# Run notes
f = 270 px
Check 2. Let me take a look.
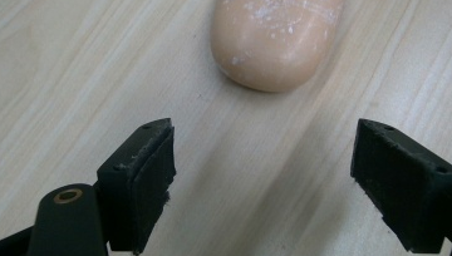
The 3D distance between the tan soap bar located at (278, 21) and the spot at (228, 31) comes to 0.022 m.
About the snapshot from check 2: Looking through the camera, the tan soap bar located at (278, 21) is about 0.112 m away.
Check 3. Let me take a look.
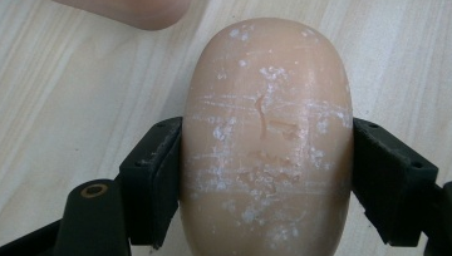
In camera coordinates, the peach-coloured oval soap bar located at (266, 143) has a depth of 0.074 m.
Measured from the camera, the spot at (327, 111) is 0.078 m away.
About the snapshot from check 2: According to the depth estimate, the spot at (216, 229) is 0.126 m from the camera.
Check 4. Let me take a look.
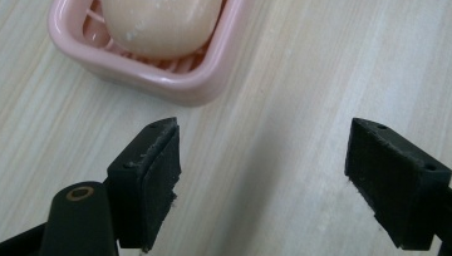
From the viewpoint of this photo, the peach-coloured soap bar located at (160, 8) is 0.116 m away.
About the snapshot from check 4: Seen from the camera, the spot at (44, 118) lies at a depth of 0.157 m.
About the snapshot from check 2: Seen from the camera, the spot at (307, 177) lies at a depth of 0.127 m.
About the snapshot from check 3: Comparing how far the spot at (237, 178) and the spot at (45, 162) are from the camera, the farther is the spot at (45, 162).
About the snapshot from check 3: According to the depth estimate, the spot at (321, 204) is 0.075 m from the camera.
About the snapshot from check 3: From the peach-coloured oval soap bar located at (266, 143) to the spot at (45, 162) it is 0.122 m.
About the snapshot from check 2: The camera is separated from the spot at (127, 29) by 0.148 m.
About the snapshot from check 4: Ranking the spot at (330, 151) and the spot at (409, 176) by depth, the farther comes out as the spot at (330, 151).
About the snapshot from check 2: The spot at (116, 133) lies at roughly 0.138 m from the camera.
